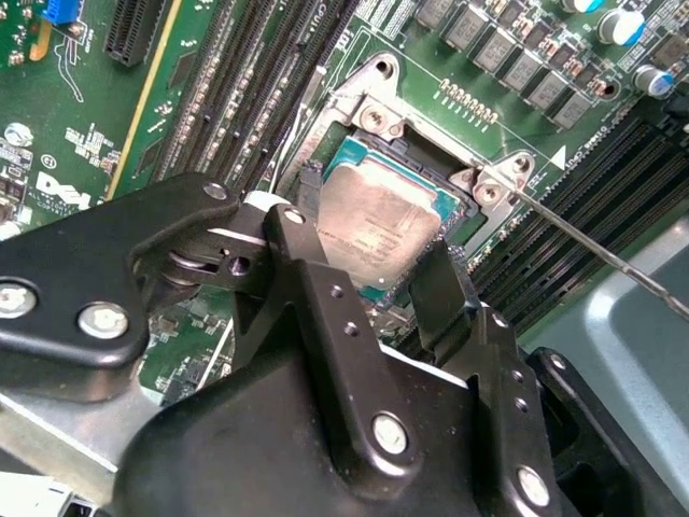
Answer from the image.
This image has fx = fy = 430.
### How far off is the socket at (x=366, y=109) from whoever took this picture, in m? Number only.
0.128

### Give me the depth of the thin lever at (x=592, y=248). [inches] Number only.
4.3

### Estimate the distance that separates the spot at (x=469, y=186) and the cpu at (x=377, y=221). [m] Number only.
0.034

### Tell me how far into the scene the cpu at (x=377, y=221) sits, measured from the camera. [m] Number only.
0.145

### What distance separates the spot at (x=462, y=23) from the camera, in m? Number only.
0.114

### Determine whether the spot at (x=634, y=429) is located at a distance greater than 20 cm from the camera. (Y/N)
N

